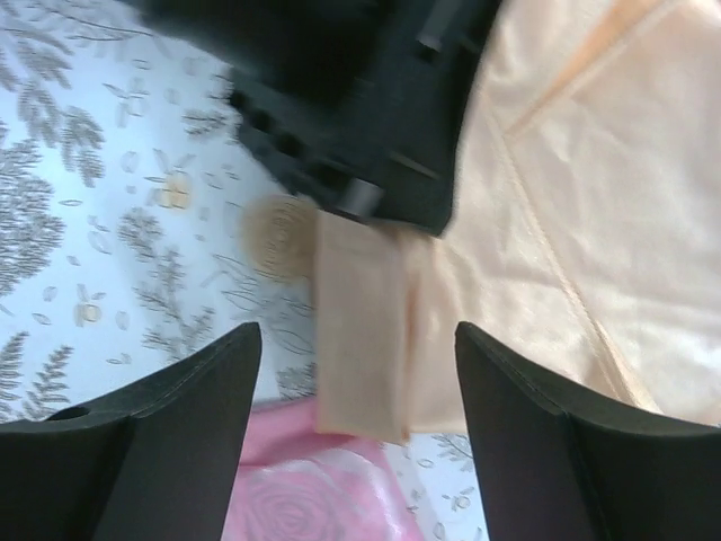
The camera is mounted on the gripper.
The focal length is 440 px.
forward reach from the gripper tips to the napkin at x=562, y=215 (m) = 0.079
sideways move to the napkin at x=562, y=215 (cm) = right: 9.9
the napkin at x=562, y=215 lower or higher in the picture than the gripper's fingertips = higher
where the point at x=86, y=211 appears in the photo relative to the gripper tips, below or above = above
